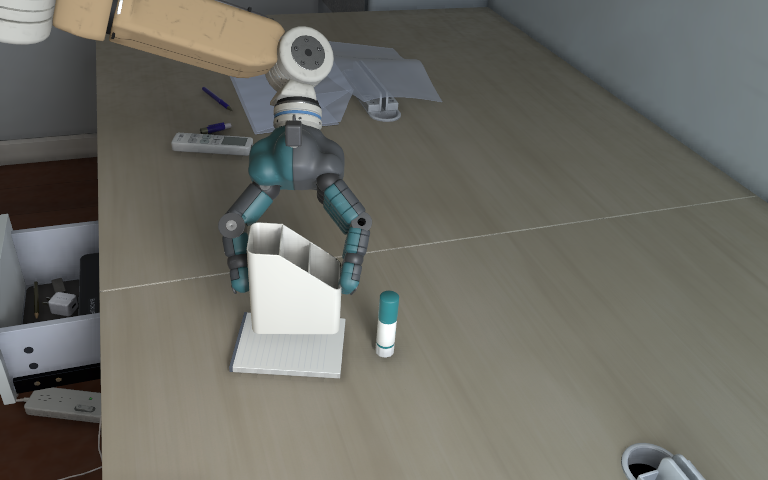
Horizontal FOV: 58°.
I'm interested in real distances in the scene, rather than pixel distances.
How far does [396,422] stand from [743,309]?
0.588m

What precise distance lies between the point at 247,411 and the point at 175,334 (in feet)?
0.562

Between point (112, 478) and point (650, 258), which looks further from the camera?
point (650, 258)

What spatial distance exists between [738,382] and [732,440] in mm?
110

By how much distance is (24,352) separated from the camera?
1032mm

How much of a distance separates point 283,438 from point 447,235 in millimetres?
488

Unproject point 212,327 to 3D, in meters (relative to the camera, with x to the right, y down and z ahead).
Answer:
(-0.234, 0.119, 0.945)

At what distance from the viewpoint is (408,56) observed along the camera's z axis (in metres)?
1.846

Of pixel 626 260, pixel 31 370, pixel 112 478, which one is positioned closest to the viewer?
pixel 112 478

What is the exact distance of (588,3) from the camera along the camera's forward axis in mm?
1775

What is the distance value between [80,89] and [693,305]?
236.6 cm

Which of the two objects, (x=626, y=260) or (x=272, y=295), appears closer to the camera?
(x=272, y=295)

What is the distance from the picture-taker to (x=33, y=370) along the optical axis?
1.055 metres

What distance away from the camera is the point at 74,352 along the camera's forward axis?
41.77 inches

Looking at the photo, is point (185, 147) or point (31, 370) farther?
point (185, 147)

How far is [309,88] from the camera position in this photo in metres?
0.846

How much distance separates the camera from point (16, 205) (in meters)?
2.473

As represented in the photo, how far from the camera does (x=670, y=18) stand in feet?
4.958

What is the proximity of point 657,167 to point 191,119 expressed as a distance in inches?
38.19

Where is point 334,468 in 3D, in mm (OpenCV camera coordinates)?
(-55, 255, 773)

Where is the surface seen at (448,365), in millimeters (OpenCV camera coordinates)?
(85, 166, 916)

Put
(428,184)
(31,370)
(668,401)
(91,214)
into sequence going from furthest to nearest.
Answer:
(91,214) > (428,184) > (31,370) > (668,401)

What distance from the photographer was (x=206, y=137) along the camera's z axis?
1.350m
